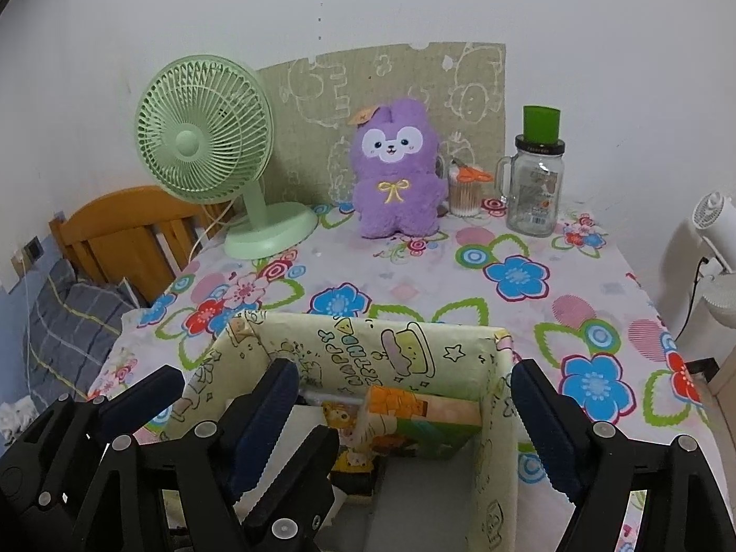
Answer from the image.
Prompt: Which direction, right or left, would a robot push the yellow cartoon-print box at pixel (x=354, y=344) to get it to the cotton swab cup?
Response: right

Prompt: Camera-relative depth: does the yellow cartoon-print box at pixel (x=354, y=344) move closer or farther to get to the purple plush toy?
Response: farther

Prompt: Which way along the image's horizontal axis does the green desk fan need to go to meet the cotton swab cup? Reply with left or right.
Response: right

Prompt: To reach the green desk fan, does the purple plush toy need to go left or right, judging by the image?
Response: left

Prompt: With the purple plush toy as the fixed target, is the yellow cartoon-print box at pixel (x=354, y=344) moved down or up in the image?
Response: up

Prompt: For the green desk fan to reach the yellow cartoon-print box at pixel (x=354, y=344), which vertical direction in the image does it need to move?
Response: down

